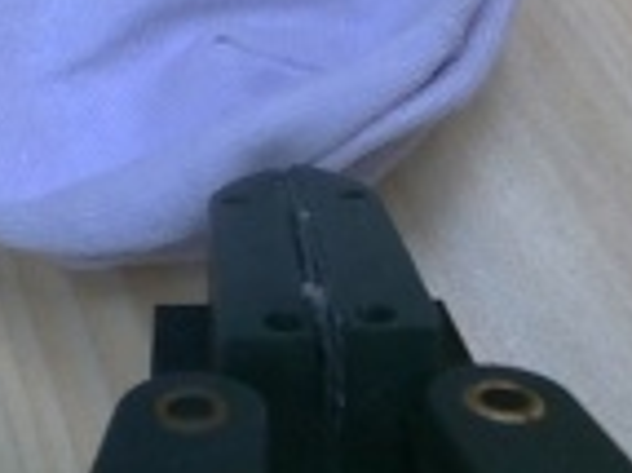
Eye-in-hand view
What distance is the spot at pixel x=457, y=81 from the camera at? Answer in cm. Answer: I'd estimate 10.8 centimeters.
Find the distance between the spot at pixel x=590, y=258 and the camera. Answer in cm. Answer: Estimated at 12.6 centimeters.
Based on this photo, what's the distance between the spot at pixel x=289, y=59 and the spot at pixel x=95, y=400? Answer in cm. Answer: Estimated: 4.9 centimeters.
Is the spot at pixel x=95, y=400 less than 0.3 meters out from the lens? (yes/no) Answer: Yes.
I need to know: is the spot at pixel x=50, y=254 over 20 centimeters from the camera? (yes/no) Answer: No.
